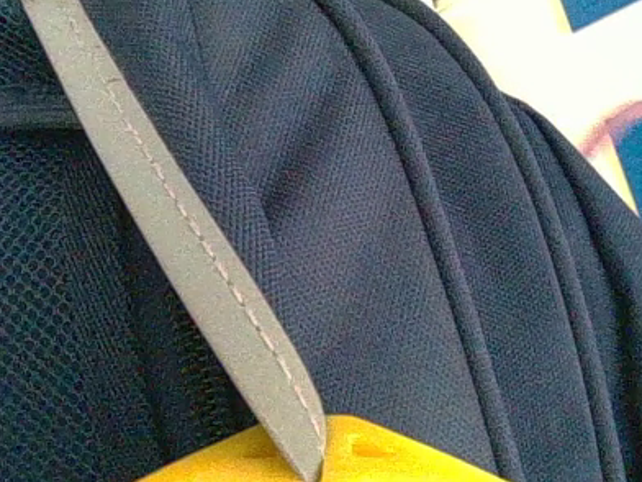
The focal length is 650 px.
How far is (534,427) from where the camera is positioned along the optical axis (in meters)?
0.13

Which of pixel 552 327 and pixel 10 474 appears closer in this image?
pixel 10 474

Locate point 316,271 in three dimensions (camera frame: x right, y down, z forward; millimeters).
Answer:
(-1, 5, 109)

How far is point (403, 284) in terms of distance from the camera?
121 millimetres

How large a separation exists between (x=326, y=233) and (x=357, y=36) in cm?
4.3

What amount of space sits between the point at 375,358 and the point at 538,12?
2.601ft

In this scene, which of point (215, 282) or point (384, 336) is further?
point (384, 336)

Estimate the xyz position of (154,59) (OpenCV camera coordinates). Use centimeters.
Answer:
(-2.5, -2.7, 9.5)

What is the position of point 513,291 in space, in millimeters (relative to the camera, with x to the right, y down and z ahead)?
(41, 11, 140)

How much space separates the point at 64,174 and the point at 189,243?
33 millimetres

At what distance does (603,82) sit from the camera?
2.484 ft

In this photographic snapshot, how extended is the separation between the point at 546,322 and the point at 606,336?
0.03 meters

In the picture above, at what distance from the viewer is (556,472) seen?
0.13m

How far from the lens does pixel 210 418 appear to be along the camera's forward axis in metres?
0.09

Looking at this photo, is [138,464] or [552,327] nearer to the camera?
[138,464]

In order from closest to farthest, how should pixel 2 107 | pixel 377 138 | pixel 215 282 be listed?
pixel 215 282, pixel 2 107, pixel 377 138

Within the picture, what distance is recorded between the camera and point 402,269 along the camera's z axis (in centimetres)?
12.2

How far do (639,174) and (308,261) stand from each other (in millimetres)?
742

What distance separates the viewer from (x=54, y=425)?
95 mm

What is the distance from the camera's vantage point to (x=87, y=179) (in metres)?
0.10

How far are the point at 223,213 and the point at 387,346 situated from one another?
0.04 metres

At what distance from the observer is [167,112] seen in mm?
93

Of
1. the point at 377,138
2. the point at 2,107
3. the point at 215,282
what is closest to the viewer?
the point at 215,282
